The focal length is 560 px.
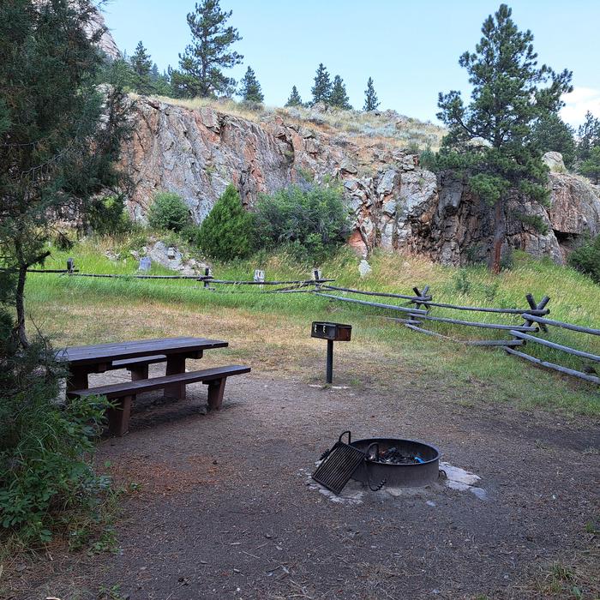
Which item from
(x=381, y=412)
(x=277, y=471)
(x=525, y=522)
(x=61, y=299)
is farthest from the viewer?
(x=61, y=299)

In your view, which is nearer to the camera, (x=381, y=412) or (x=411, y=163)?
(x=381, y=412)

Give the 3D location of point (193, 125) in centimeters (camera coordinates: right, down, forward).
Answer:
(-417, -681, 2200)

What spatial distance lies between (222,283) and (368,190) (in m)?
9.51

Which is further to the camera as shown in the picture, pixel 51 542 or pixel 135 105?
pixel 135 105

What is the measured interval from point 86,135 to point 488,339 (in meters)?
8.68

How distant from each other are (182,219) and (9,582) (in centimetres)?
1786

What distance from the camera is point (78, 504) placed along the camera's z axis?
127 inches

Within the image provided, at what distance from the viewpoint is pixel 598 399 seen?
274 inches

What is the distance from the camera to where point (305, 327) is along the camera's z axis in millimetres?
11711

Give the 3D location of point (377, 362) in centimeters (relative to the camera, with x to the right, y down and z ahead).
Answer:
(121, 97, 881)

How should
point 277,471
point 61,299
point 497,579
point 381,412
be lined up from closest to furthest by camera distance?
point 497,579 → point 277,471 → point 381,412 → point 61,299

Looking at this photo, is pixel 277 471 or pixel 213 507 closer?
pixel 213 507

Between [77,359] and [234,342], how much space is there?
514 centimetres

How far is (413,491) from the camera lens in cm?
383

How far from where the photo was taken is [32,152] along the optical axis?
10.3 ft

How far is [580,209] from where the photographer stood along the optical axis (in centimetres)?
2792

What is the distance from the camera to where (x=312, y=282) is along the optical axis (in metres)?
15.6

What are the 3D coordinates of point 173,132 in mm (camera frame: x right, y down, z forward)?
(-4813, -6380, 21438)

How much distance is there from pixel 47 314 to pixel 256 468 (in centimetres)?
817

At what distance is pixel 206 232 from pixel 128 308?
681 cm

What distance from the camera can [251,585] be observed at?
269cm

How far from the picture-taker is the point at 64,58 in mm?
3410
